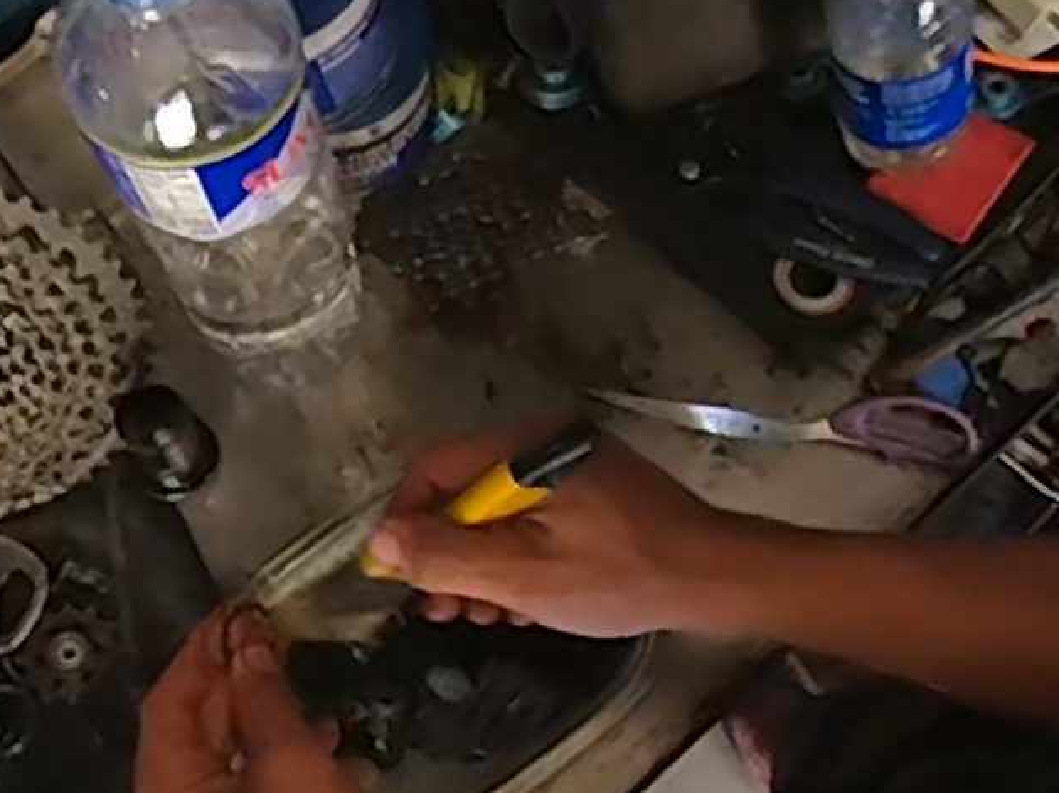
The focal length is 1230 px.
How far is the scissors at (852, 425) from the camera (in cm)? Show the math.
Edge pixels: (589, 393), (979, 445)
Real size across the line of sight ≈ 20.3 cm
Apparent size = √((979 - 589)² + (445 - 393)²) = 393 px
Distance = focal length · real size / apparent size = 1230 · 20.3 / 393 = 63.5 cm
